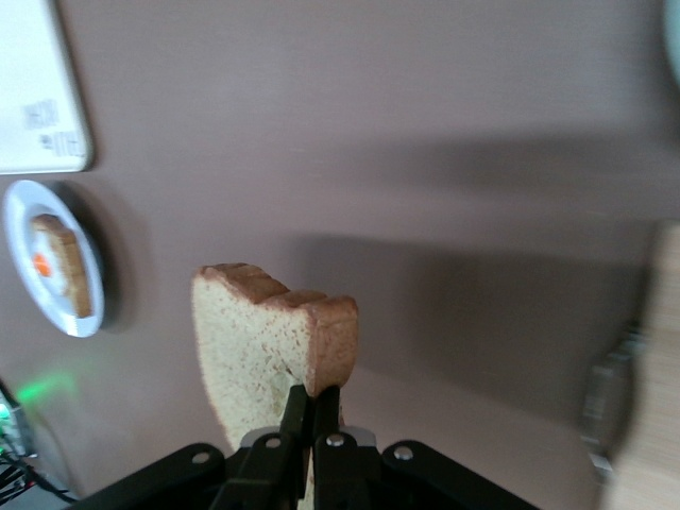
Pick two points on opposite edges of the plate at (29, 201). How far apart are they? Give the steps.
True size ≈ 22.0 cm
Opposite edges: (14, 183), (95, 332)
Apparent size = √((95 - 14)² + (332 - 183)²) = 170 px
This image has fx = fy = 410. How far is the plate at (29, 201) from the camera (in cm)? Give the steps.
Distance = focal length · true size / apparent size = 410 · 22.0 / 170 = 53.1 cm
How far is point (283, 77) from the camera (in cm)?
30.9
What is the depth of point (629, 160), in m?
0.215
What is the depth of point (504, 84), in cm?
23.4
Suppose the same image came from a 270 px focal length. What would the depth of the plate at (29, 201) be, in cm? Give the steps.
Distance = focal length · true size / apparent size = 270 · 22.0 / 170 = 34.9 cm
